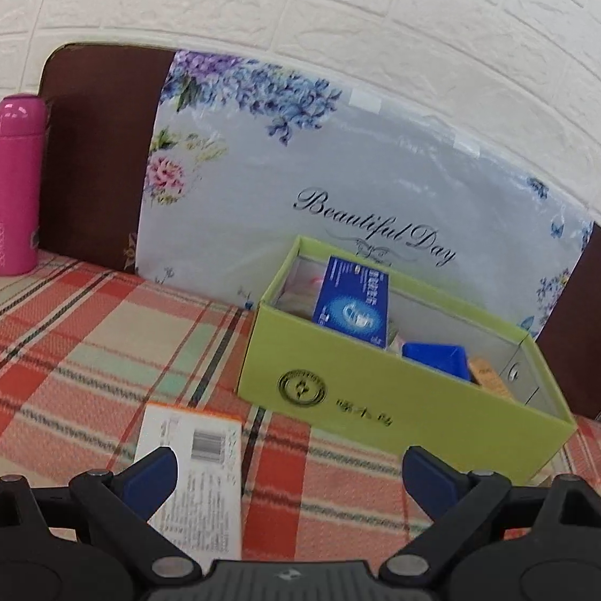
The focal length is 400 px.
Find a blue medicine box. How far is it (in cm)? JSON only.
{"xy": [354, 303], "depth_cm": 30.4}
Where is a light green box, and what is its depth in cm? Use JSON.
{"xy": [402, 410], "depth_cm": 28.5}
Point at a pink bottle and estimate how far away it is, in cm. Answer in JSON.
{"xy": [14, 185], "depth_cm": 30.7}
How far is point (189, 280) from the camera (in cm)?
42.9
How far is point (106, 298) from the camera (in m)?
0.36
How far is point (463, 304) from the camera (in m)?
0.39
